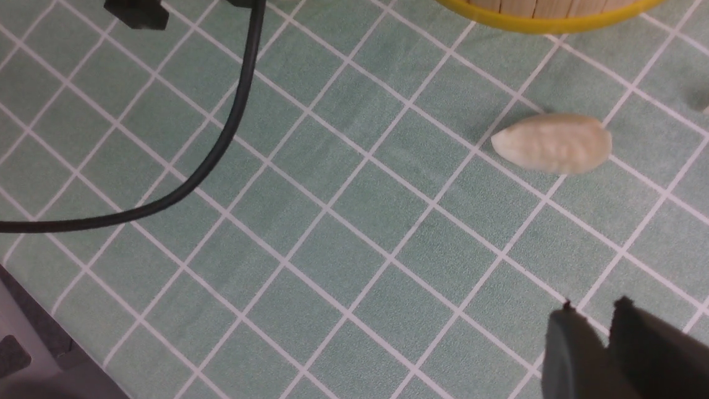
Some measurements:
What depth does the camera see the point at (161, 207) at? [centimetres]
35.0 cm.
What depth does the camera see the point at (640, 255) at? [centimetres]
29.8 cm.
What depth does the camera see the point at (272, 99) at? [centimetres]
35.3 cm.
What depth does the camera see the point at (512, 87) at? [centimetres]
33.0 cm.
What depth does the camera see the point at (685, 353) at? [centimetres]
8.8 cm.
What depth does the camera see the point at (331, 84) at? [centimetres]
34.9 cm.
